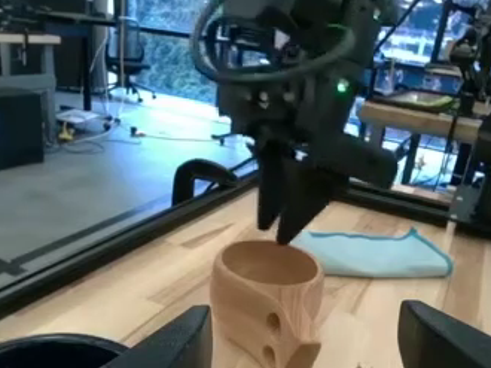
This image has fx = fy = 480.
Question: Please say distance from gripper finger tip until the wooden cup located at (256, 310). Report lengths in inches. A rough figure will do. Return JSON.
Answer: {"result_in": 10}

